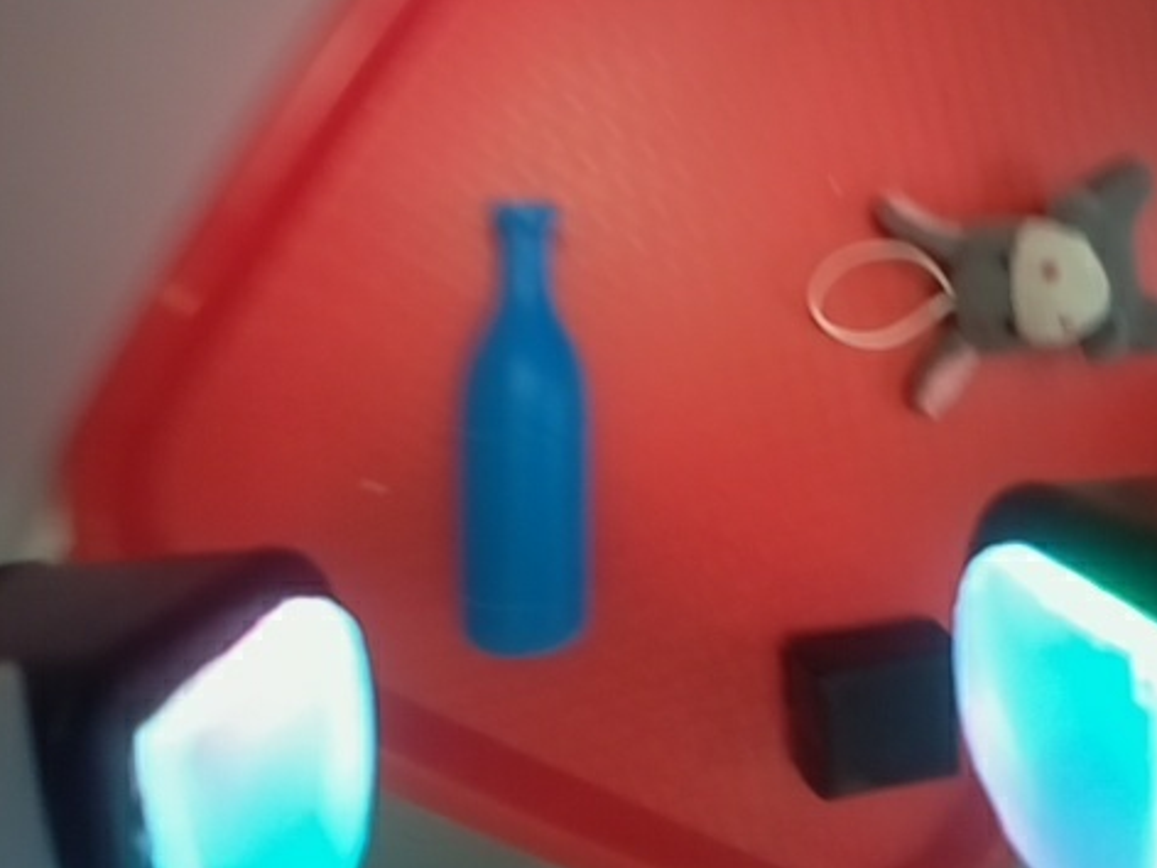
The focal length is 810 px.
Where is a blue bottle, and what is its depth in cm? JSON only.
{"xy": [528, 440], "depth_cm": 18.9}
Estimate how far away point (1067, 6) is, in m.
0.25
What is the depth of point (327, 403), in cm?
20.5
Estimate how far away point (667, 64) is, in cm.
22.0
